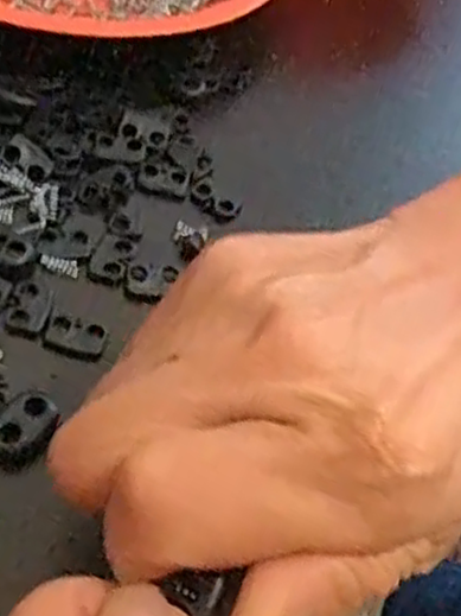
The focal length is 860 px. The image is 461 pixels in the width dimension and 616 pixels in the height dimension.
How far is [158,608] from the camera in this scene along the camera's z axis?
14.8 centimetres

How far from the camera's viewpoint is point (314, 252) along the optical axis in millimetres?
199

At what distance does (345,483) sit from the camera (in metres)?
0.152

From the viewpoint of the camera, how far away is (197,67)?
13.24 inches

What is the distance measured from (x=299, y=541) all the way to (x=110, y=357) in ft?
0.396

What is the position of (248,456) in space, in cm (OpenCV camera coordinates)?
(0.3, 2.6, 15.1)

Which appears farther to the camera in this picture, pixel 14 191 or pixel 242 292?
pixel 14 191

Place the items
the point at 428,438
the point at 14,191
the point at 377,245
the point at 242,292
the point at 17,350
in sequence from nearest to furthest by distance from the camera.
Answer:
the point at 428,438, the point at 242,292, the point at 377,245, the point at 17,350, the point at 14,191

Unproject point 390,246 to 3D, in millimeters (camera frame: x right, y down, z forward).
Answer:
(38, -15, 205)

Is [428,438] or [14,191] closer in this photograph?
[428,438]

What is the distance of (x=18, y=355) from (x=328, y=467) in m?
0.128

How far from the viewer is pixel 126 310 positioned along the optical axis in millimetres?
268

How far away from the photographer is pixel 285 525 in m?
0.150

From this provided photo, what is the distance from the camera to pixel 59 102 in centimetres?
30.5

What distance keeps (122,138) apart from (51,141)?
25 millimetres

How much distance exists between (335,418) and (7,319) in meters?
0.135

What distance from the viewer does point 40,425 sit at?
0.235 metres

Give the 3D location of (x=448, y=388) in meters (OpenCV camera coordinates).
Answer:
(0.042, 0.016, 0.168)

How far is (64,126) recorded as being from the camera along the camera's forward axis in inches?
11.91

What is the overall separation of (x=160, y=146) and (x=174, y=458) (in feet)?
0.581

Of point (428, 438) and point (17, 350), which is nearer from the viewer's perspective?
point (428, 438)

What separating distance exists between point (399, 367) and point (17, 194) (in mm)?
162

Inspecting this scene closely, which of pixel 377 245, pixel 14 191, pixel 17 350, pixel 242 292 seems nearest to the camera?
pixel 242 292
